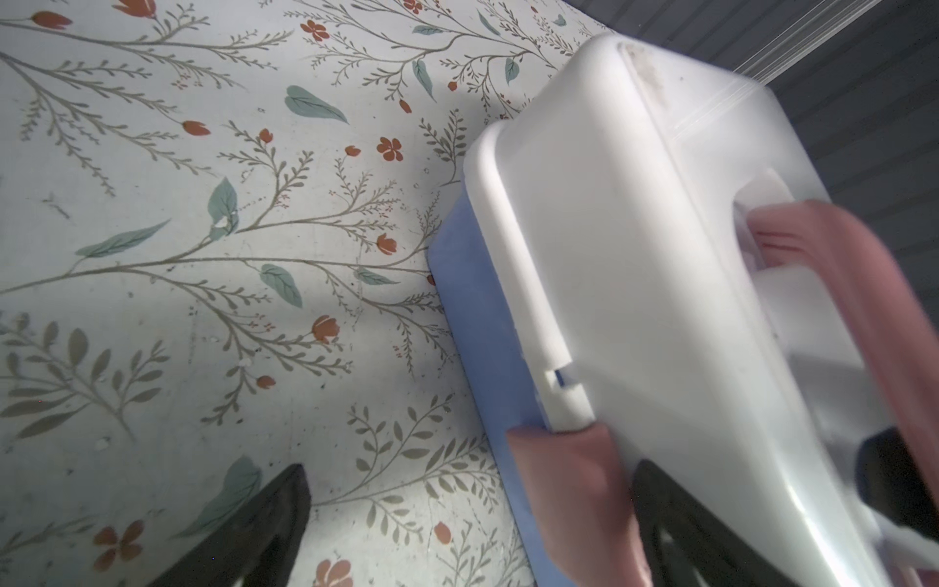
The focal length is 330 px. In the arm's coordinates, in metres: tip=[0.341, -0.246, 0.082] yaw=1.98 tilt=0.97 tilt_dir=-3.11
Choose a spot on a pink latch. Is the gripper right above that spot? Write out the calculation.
Pink latch: pixel (573, 498)
Going straight down, the gripper lands at: (395, 471)
Error right in the picture ≈ 0.037 m
Error up in the picture ≈ -0.005 m
Picture right, in the arm's axes = (cos(yaw), sin(yaw)) = (cos(1.98), sin(1.98)) = (-0.398, 0.917)
Picture up, in the arm's axes = (-sin(yaw), cos(yaw)) = (-0.917, -0.398)
Move = error right · picture right + error up · picture up = 0.037 · (-0.398, 0.917) + (-0.005) · (-0.917, -0.398) = (-0.010, 0.036) m
Target = tip + move = (0.341, -0.246) + (-0.010, 0.036) = (0.331, -0.210) m
Length of the move = √((-0.010)² + 0.036²) = 0.037 m
Lined up (within 0.02 m)? 0.037 ≥ 0.02, so no
